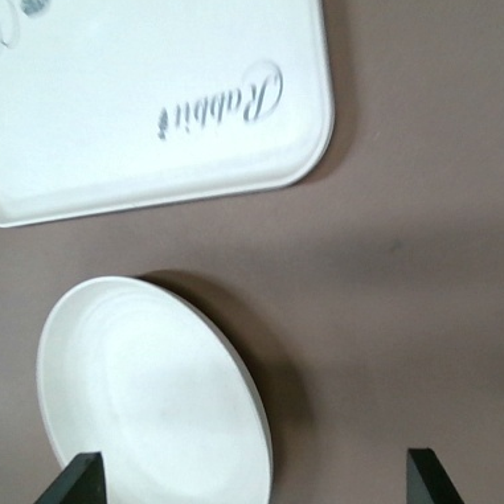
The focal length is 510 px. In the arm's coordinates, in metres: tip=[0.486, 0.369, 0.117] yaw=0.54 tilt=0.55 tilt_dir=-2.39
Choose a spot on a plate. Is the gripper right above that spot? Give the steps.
Plate: at (144, 386)
Going straight down, the gripper lands at: (386, 344)
Gap right in the picture ~ -0.174 m
Gap up in the picture ~ -0.062 m
Picture right, in the arm's axes = (cos(yaw), sin(yaw)) = (cos(0.54), sin(0.54)) = (0.858, 0.514)
Picture up, in the arm's axes = (-sin(yaw), cos(yaw)) = (-0.514, 0.858)
Move = gap right * picture right + gap up * picture up = -0.174 * (0.858, 0.514) + (-0.062) * (-0.514, 0.858) = (-0.117, -0.143) m
Target = tip + move = (0.486, 0.369) + (-0.117, -0.143) = (0.369, 0.226) m
Length of the move = sqrt((-0.117)**2 + (-0.143)**2) = 0.185 m
Lined up (within 0.02 m)? 0.185 >= 0.02, so no
